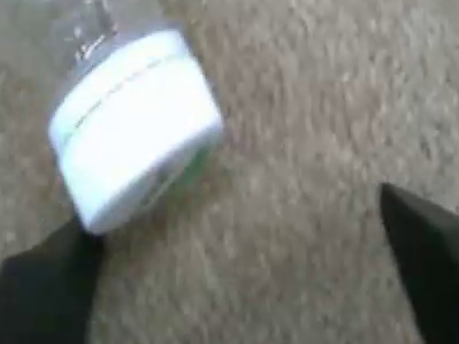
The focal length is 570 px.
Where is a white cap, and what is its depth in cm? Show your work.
Position in the image: (139, 120)
Endpoints: (60, 171), (207, 85)
Span in the image = √((207 − 60)² + (171 − 85)²) = 170 px
Actual span ≈ 3.3 cm
Depth = focal length × actual span ÷ span in the image = 570 × 3.3 ÷ 170 = 11.1 cm
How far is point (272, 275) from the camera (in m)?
0.128
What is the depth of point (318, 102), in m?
0.140
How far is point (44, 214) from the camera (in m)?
0.125
